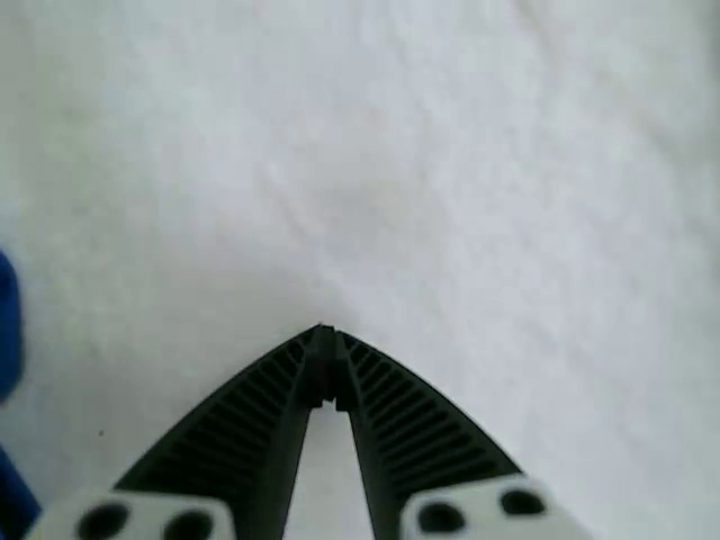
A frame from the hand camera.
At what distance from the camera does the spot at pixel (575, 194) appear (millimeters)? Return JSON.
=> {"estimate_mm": 110}
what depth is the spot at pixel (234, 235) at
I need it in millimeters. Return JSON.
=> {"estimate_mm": 119}
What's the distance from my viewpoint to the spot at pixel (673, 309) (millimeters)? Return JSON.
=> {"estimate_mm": 113}
